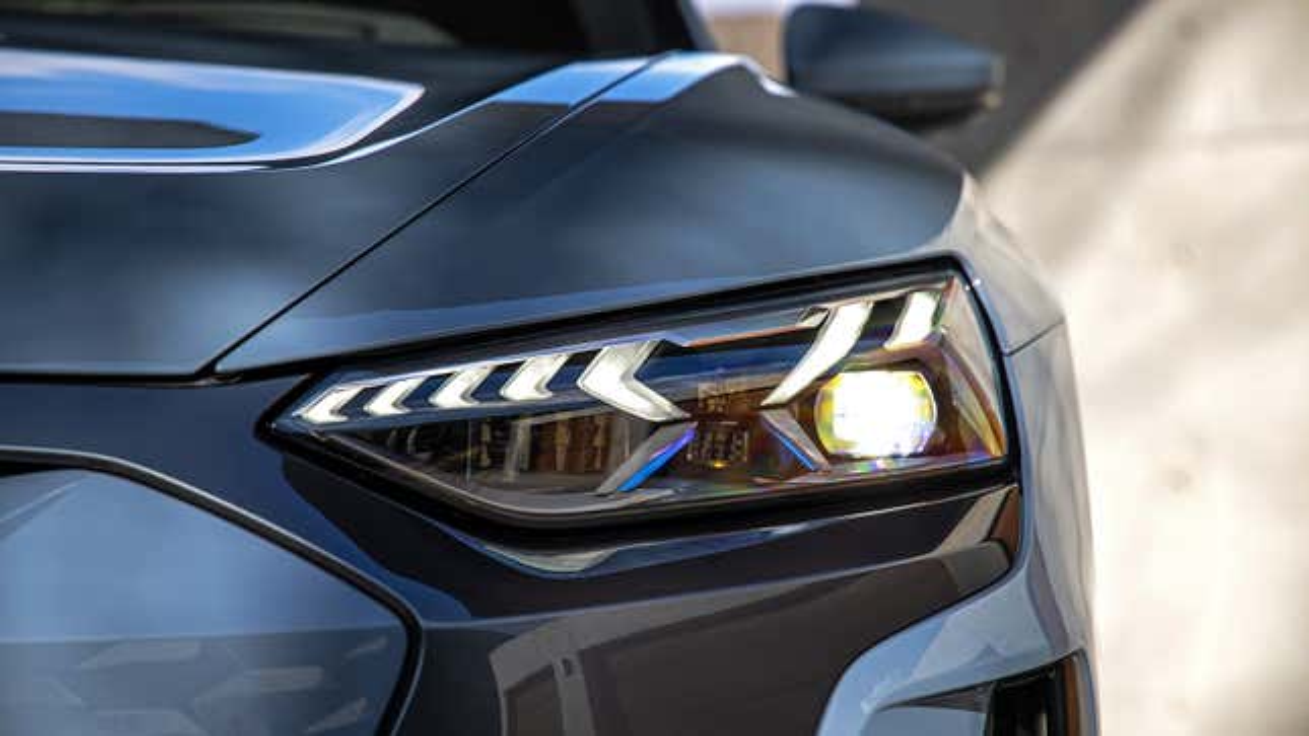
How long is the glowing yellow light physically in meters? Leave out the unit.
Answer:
0.08
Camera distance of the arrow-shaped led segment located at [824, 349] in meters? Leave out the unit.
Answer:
1.81
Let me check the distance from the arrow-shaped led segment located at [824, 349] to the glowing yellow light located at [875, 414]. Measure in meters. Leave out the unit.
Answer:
0.05
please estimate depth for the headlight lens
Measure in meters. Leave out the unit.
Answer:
1.78
